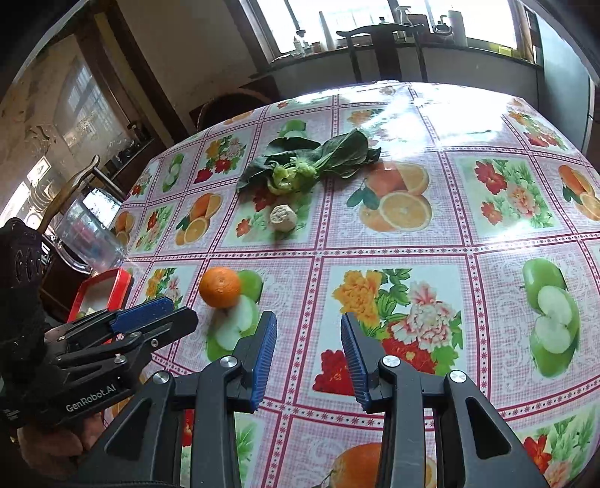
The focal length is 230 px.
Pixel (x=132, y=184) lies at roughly 108.9 centimetres from the camera.
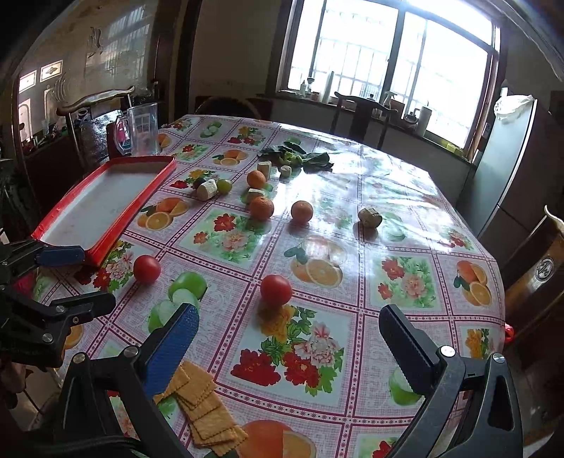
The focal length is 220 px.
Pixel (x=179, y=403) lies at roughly 12.3 centimetres from the camera.
